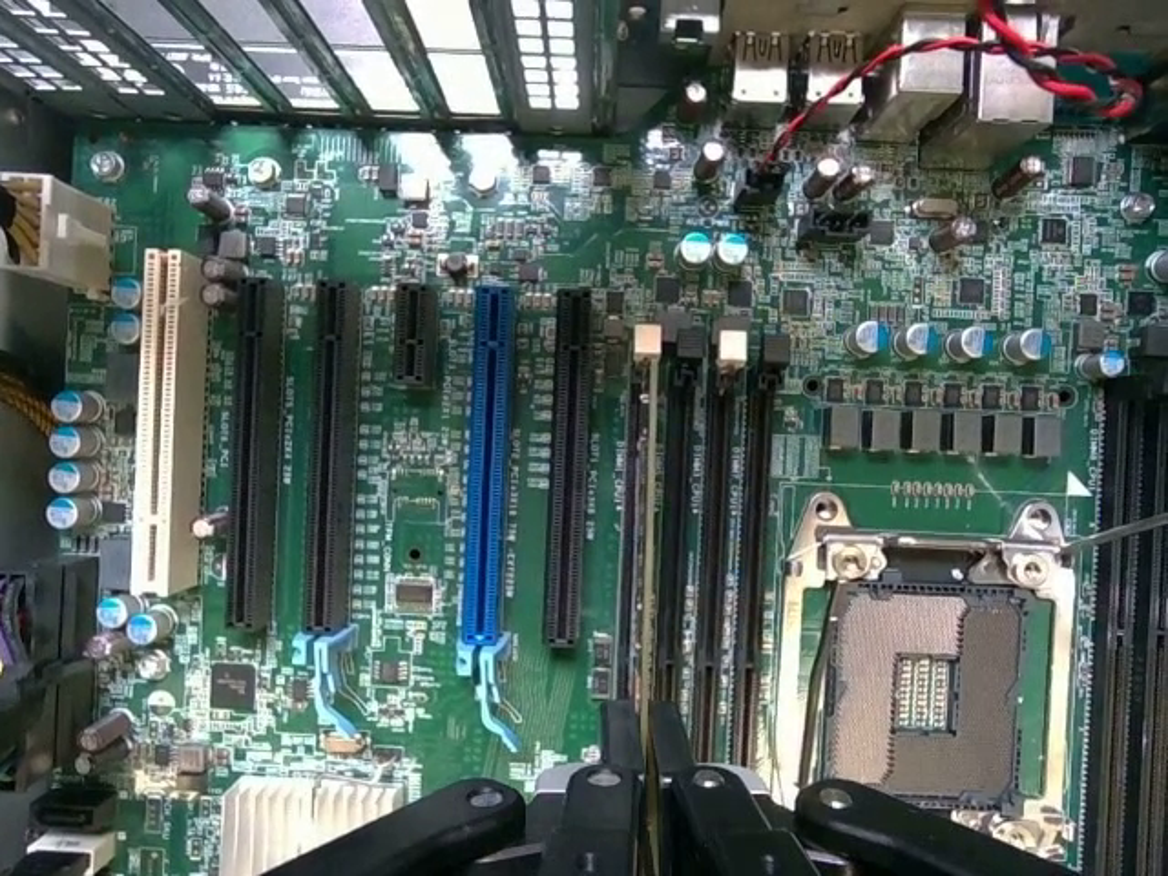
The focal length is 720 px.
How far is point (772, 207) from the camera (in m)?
0.188
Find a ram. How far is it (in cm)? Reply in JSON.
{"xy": [639, 548], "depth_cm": 18.9}
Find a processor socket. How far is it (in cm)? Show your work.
Location: (924, 685)
Endpoints: (779, 649), (1072, 665)
Apparent size = sqrt((1072 - 779)^2 + (665 - 649)^2) = 293 px
Real size: about 7.8 cm
Depth = focal length * real size / apparent size = 720 * 7.8 / 293 = 19.2 cm
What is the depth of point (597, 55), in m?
0.151
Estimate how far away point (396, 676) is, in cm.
19.0
